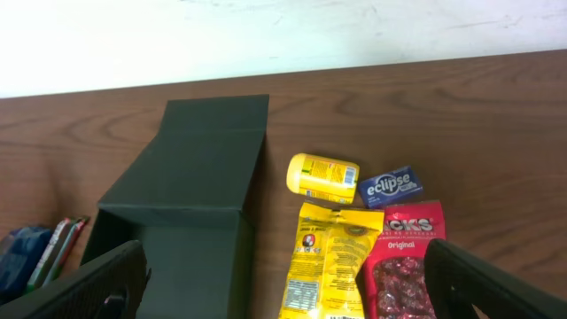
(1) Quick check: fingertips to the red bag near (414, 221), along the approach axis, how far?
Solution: ~9.0 inches.
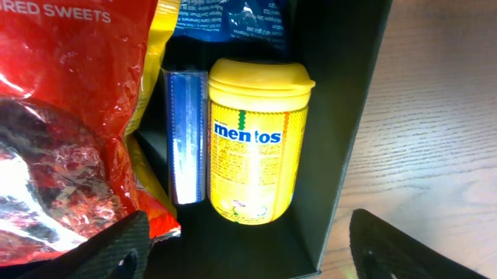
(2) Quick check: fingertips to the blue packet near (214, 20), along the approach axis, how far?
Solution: ~2.4 inches.
